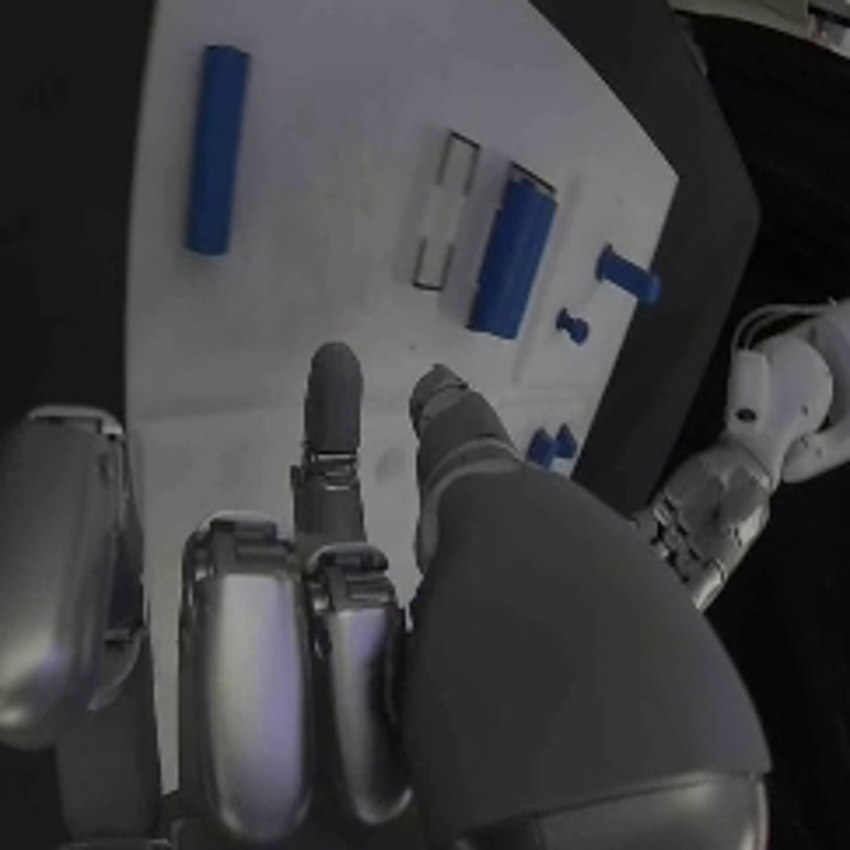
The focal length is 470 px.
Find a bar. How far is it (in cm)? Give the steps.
Position in the image: (218, 141)
Opposite edges: (203, 256), (227, 48)
Size in pixels = √((227 - 203)² + (256 - 48)²) = 209 px
Actual size ≈ 5.2 cm
Depth = focal length × actual size / size in pixels = 470 × 5.2 / 209 = 11.7 cm
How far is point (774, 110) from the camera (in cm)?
95.1
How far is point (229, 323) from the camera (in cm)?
16.4
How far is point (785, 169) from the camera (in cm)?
96.4
